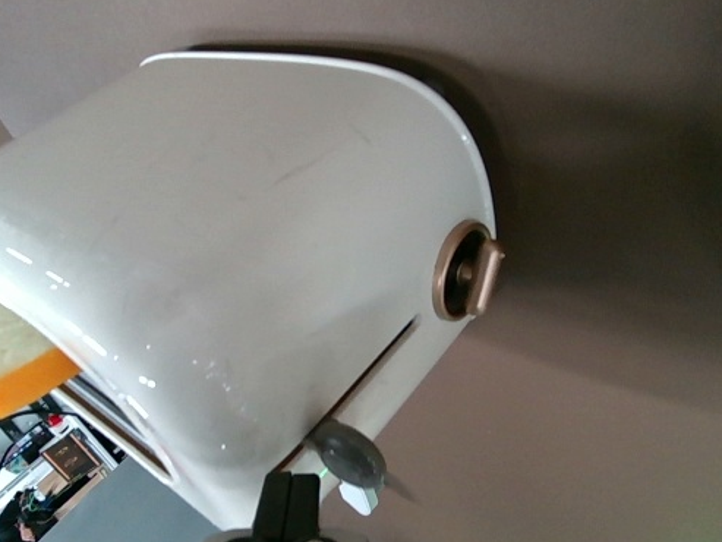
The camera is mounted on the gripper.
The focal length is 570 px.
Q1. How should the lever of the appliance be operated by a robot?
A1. Press it gently and steadily along its slit, without forcing it past its stop.

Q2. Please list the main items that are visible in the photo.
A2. Toaster, bronze knob, dark lever, slit, black gripper

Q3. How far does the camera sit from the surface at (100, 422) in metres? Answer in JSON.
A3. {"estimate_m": 0.254}

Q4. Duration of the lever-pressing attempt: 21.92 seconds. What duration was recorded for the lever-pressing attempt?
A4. 21.92 seconds

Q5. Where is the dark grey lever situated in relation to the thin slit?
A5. The dark grey lever is at one end of the thin slit.

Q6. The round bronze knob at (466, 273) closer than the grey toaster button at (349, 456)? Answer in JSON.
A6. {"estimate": false}

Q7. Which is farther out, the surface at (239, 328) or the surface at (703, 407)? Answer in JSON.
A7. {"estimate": "surface at (703, 407)"}

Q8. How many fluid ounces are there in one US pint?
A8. 16 US fluid ounces

